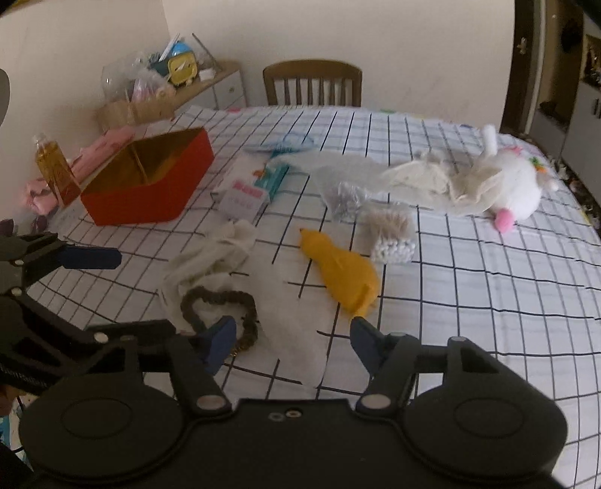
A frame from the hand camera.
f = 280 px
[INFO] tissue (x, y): column 296, row 320
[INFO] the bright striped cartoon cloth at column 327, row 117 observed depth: not in view
